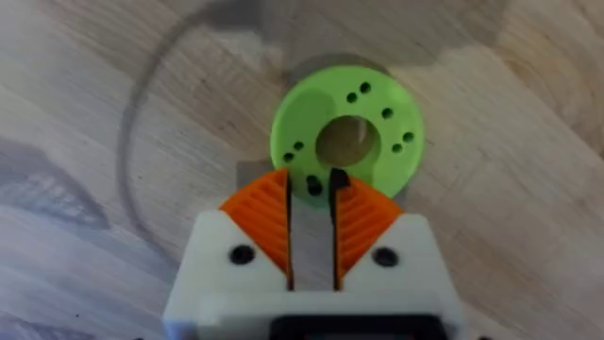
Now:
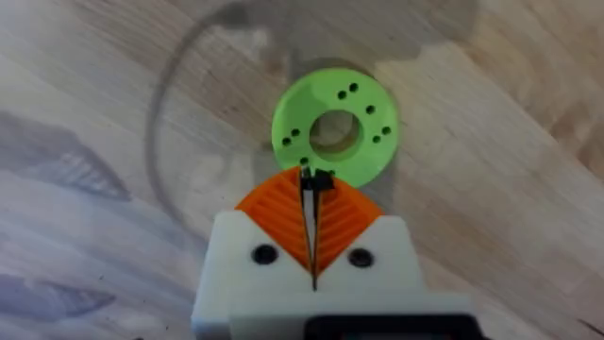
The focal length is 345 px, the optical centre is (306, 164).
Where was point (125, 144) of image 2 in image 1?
[103, 164]
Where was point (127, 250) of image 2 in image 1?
[107, 284]
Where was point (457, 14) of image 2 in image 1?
[495, 15]
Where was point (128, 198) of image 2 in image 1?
[107, 226]
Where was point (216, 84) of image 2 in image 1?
[210, 95]
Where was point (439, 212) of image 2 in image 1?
[467, 244]
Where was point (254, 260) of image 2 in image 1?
on the gripper
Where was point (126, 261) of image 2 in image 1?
[106, 296]
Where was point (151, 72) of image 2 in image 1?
[133, 80]
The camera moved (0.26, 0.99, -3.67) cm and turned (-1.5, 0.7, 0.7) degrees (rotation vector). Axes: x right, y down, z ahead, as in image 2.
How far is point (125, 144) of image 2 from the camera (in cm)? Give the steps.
Match in image 1: (103, 164)
Lens distortion: small
Corrected for the turn = (103, 164) rotated by (1.5, -0.7, -0.7) degrees = (97, 157)
Shift in x = 97 − 125 = -28 px
Pixels from centre = 97 − 306 = -209 px
Depth = (focal length × move right − pixels from centre × move ahead) ÷ shift = (345 × 0.26 − (-209) × (-3.67)) ÷ (-28) = (89.7 − 767.03) ÷ (-28) = -677.33 ÷ (-28) = 24.2 cm
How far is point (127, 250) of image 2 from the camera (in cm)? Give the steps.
Match in image 1: (107, 284)
Lens distortion: small
Corrected for the turn = (107, 284) rotated by (1.5, -0.7, -0.7) degrees = (105, 277)
Shift in y = 277 − 250 = 27 px
Pixels from centre = 277 − 164 = 113 px
Depth = (focal length × move down − pixels from centre × move ahead) ÷ shift = (345 × 0.99 − 113 × (-3.67)) ÷ 27 = (341.55 − (-414.71)) ÷ 27 = 756.26 ÷ 27 = 28.0 cm
